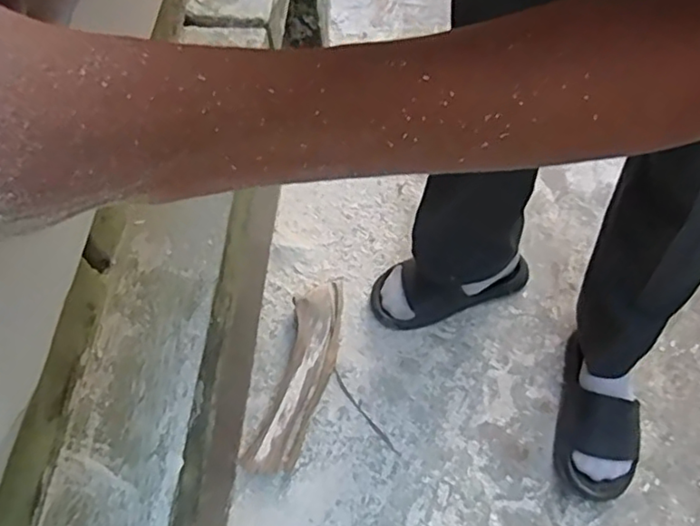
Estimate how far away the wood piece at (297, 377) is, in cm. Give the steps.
Edges: (330, 282), (267, 473)
True span ≈ 32.6 cm
Apparent span = √((330 − 267)² + (473 − 282)²) = 201 px
Focal length ≈ 620 px
Distance = focal length × true span ÷ apparent span = 620 × 32.6 ÷ 201 = 100.6 cm
